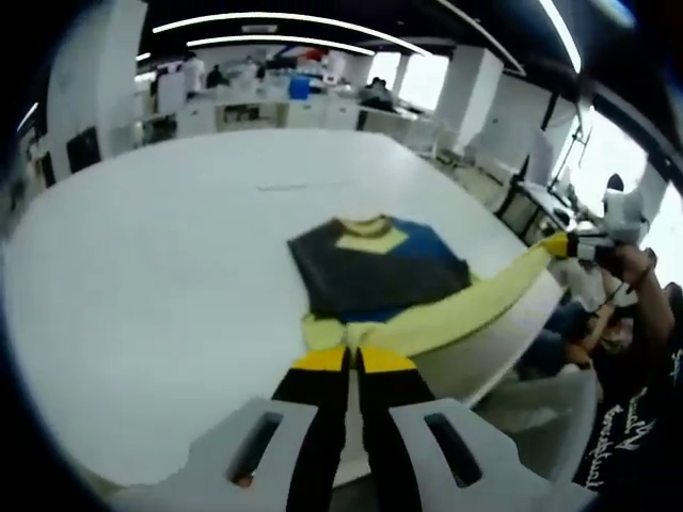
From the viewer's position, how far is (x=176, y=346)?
20.9 centimetres

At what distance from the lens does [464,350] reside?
288 millimetres

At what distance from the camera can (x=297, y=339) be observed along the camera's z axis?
0.265 metres

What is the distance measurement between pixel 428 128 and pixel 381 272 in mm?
2677

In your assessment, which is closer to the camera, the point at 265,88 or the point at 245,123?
the point at 265,88

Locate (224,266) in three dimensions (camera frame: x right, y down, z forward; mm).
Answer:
(-202, 23, 325)

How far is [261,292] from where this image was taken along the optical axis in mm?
305

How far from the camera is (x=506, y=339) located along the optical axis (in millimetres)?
312

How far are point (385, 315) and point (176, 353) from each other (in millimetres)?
295

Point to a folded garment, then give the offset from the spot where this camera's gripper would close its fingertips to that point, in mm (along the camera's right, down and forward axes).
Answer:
(374,267), offset (42, -25, 257)

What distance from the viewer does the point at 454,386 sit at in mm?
243

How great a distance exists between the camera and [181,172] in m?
0.543

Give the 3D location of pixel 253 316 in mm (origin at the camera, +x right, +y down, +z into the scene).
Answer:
(-129, 86, 274)

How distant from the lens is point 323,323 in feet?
0.945

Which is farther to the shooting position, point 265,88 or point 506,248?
point 265,88

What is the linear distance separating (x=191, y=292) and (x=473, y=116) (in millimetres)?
4566

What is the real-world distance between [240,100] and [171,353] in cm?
233.6

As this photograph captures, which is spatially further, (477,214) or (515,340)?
(477,214)

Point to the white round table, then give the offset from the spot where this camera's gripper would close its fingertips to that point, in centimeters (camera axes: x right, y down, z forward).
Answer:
(160, 267), offset (-32.3, -2.4, 16.3)
